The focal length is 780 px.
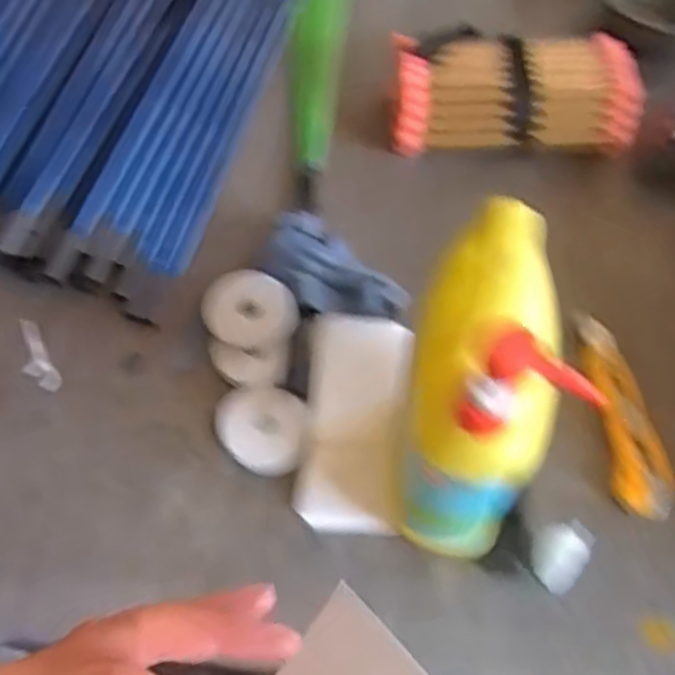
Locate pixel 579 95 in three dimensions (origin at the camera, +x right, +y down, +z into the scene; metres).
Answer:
(0.215, -0.215, 0.696)

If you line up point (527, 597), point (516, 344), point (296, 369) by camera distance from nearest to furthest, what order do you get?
point (516, 344) < point (527, 597) < point (296, 369)

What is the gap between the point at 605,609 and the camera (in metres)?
0.527

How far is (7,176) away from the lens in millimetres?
703

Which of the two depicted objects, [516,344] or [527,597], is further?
[527,597]

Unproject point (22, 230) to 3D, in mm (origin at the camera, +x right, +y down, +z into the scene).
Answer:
(-260, -88, 651)

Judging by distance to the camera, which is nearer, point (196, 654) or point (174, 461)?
point (196, 654)

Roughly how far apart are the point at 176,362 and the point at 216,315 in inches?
1.96

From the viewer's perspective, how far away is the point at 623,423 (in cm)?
58.8

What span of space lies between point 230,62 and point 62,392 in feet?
1.282

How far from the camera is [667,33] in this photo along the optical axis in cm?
79.5

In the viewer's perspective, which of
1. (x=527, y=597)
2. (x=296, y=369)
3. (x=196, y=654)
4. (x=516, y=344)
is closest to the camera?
(x=196, y=654)

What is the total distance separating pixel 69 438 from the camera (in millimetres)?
581

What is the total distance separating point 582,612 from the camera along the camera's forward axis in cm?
52.2

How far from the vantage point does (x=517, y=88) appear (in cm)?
70.7

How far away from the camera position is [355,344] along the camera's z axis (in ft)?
2.022

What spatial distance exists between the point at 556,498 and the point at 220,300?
0.993ft

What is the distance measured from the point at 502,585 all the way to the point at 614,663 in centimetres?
8.6

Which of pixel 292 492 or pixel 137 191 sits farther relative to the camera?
pixel 137 191

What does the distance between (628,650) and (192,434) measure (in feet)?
1.115

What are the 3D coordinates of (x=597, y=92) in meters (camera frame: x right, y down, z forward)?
(0.230, -0.216, 0.694)

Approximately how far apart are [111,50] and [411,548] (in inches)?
22.44

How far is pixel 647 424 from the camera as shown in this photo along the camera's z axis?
0.587 metres
